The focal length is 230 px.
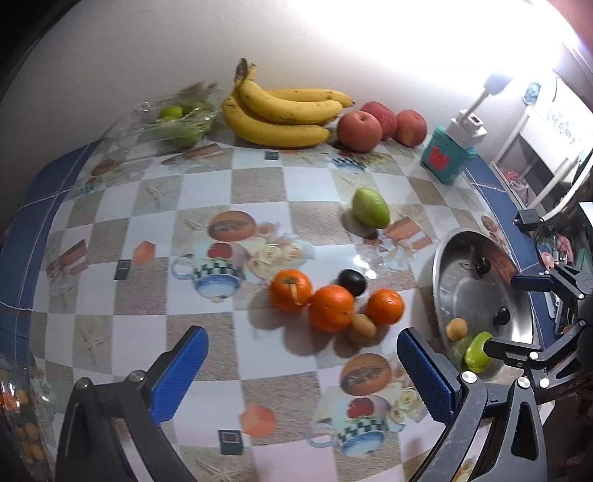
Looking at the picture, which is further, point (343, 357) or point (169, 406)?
point (343, 357)

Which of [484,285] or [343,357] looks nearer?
[343,357]

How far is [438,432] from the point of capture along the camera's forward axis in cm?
15.7

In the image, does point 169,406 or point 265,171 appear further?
point 265,171

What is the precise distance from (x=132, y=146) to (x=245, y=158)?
23.3 cm

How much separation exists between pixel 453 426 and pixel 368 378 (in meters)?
0.15

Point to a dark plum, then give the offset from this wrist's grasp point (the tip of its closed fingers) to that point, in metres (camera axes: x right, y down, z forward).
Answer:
[352, 281], offset (0.048, -0.016, 0.074)

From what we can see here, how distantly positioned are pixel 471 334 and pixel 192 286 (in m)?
0.33

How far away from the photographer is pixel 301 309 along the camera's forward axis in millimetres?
190

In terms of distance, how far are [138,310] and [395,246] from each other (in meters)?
0.29

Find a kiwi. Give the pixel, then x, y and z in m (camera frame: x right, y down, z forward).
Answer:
[362, 326], at (0.053, 0.056, 0.185)

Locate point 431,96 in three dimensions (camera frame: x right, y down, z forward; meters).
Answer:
(0.307, -0.386, 0.365)

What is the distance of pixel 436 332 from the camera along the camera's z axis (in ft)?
0.70

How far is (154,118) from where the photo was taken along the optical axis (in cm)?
29.7

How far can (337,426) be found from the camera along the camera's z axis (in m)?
0.16

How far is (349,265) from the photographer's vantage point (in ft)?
0.78

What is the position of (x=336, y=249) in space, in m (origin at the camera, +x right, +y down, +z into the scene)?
(0.039, -0.012, 0.244)

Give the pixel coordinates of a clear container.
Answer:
(23,415)

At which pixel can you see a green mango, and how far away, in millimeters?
[369,208], 241 millimeters

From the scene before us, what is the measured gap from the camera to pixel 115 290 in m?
0.18

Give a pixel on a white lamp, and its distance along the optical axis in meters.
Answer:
[466,128], 0.245 meters

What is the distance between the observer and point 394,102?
382 millimetres
